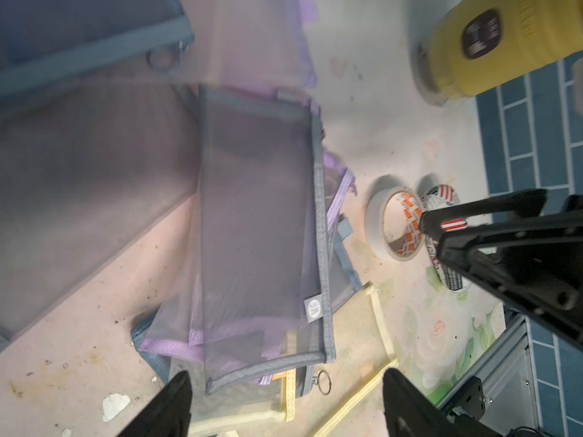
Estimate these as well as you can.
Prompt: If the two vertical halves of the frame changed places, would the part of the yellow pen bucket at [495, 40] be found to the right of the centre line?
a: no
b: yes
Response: a: no

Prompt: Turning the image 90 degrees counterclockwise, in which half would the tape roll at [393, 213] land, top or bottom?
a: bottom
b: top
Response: b: top

